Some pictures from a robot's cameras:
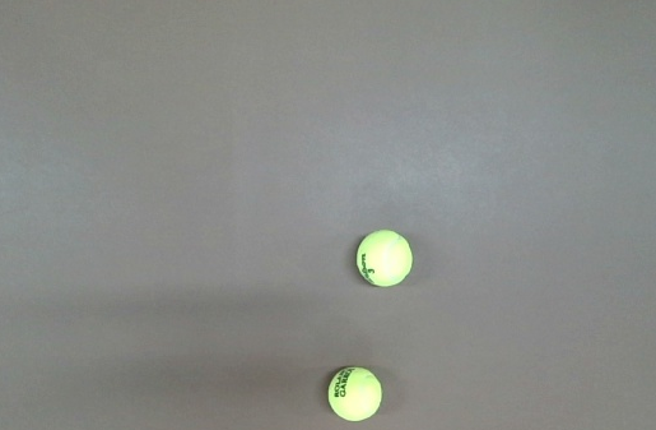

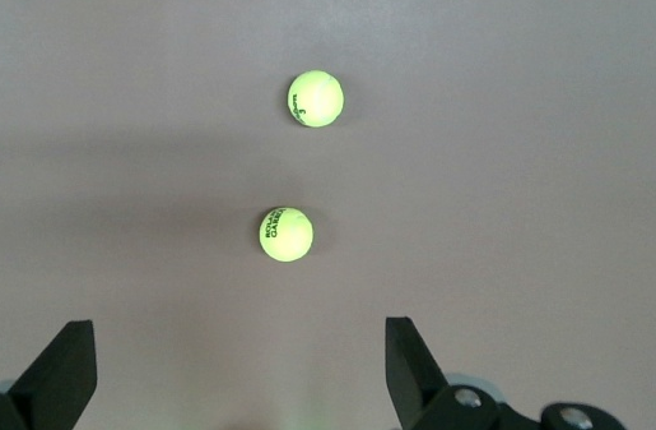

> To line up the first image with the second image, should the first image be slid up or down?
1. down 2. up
2
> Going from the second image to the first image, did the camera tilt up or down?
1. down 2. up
2
